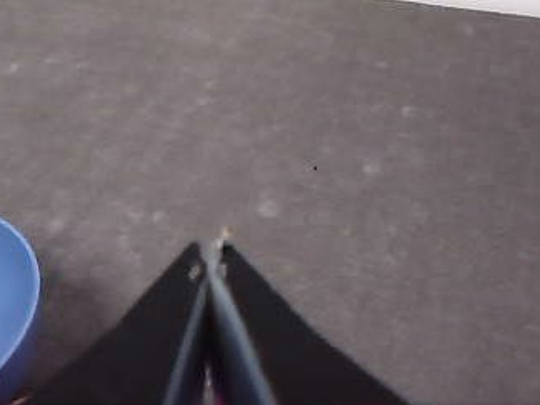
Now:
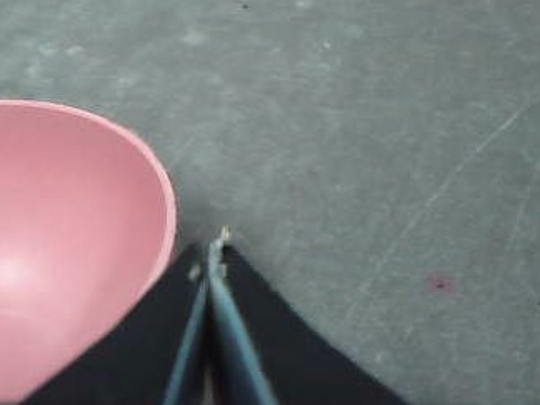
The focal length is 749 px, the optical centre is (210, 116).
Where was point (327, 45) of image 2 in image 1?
[393, 231]
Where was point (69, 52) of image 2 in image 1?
[154, 218]
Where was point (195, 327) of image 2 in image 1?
on the gripper
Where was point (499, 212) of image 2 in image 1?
out of view
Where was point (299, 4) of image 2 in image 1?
[366, 170]
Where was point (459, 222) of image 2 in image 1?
out of view
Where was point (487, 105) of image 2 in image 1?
out of view
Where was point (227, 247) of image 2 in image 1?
on the gripper
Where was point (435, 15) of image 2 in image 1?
[496, 199]
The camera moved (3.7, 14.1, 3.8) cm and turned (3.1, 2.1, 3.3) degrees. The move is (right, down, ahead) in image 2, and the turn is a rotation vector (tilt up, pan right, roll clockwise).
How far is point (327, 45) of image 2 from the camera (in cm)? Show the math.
Match in image 1: (393, 231)
Lens distortion: small
With the camera's turn undone = (393, 231) rotated by (-3.1, -2.1, -3.3) degrees = (373, 262)
Disparity in y = 262 - 45 = 217 px
Pixels from centre = 262 - 116 = 146 px
Depth = (focal length * move down - pixels from centre * move ahead) / disparity = (749 * 14.1 - 146 * 3.8) / 217 = (10560.9 - 554.8) / 217 = 10006.1 / 217 = 46.1 cm
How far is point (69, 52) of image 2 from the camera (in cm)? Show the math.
Match in image 1: (154, 218)
Lens distortion: small
With the camera's turn undone = (154, 218) rotated by (-3.1, -2.1, -3.3) degrees = (133, 264)
Disparity in y = 264 - 52 = 212 px
Pixels from centre = 264 - 116 = 148 px
Depth = (focal length * move down - pixels from centre * move ahead) / disparity = (749 * 14.1 - 148 * 3.8) / 212 = (10560.9 - 562.4) / 212 = 9998.5 / 212 = 47.2 cm
